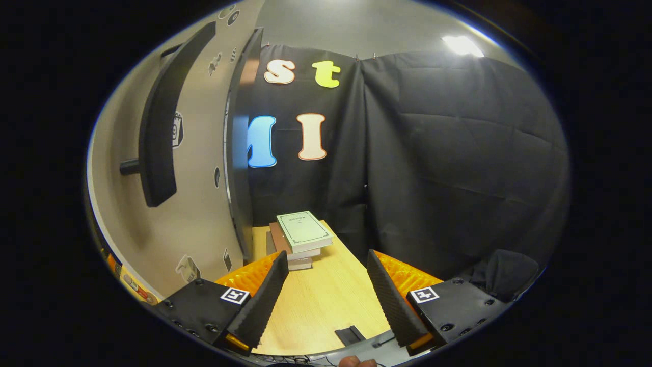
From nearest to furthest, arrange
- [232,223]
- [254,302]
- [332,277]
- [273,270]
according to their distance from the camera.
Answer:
[254,302], [273,270], [232,223], [332,277]

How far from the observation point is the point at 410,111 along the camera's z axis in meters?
0.711

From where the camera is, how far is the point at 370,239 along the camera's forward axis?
1014mm

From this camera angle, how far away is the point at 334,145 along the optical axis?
37.46 inches

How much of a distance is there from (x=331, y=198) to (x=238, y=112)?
0.793m

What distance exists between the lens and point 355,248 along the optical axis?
1083 millimetres

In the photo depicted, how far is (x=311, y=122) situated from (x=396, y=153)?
512 millimetres

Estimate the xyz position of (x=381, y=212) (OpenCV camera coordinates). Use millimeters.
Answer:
(325, 170, 915)

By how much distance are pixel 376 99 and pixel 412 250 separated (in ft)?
3.499

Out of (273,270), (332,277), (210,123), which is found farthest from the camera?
(332,277)

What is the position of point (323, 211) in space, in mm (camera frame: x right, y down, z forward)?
(-21, 177, 1030)

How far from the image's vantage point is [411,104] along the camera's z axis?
698 mm

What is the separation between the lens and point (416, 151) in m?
0.742

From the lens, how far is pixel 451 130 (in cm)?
58.7

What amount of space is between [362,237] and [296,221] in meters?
0.562

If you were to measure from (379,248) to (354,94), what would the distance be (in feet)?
3.749

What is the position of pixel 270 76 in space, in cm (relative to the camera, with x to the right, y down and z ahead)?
(-31.3, -69.3, 65.9)

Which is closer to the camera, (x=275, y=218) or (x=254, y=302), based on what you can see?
(x=254, y=302)

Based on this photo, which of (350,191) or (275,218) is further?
(350,191)

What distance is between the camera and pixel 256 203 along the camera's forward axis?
792 mm

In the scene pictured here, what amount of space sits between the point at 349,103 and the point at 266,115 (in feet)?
1.726

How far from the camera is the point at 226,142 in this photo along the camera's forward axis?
30.2 centimetres

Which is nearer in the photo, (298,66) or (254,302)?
(254,302)
